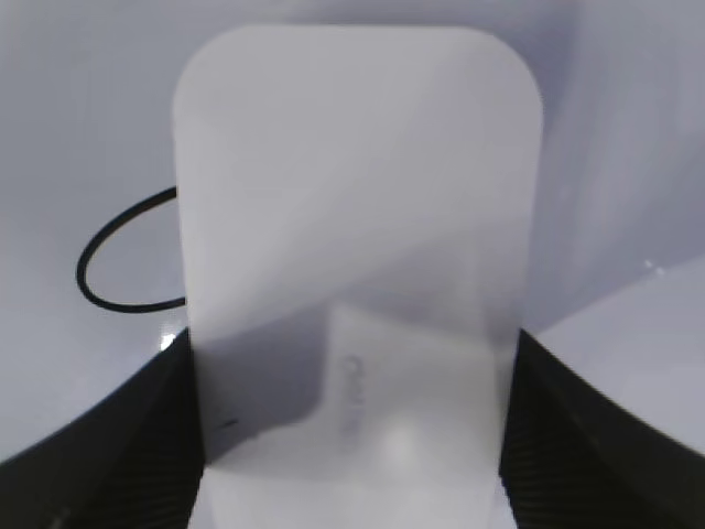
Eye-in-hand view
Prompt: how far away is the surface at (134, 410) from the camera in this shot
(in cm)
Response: Approximately 8.3 cm.

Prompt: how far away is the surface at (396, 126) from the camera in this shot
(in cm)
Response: Approximately 8.7 cm.

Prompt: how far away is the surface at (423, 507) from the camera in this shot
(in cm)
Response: Approximately 11.2 cm.

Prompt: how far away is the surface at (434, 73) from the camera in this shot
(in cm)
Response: Approximately 8.5 cm.

